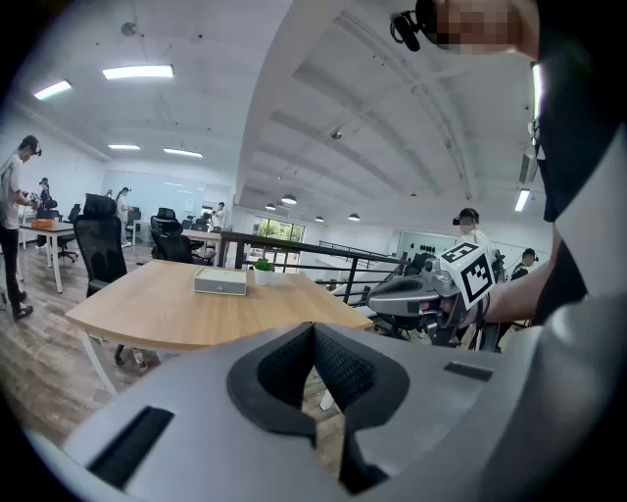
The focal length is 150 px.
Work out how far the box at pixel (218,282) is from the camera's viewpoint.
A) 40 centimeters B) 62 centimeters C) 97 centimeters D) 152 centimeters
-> B) 62 centimeters
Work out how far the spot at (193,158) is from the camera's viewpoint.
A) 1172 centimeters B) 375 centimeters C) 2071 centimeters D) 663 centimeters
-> B) 375 centimeters
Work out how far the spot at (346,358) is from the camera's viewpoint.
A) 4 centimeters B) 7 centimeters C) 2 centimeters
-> B) 7 centimeters
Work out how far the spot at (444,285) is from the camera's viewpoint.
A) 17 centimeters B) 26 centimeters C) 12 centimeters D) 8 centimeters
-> A) 17 centimeters
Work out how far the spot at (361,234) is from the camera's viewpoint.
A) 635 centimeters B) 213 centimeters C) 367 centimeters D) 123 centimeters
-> A) 635 centimeters
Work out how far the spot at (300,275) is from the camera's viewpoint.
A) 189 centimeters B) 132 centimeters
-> B) 132 centimeters
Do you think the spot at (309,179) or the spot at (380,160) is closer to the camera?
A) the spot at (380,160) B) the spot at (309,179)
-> A) the spot at (380,160)
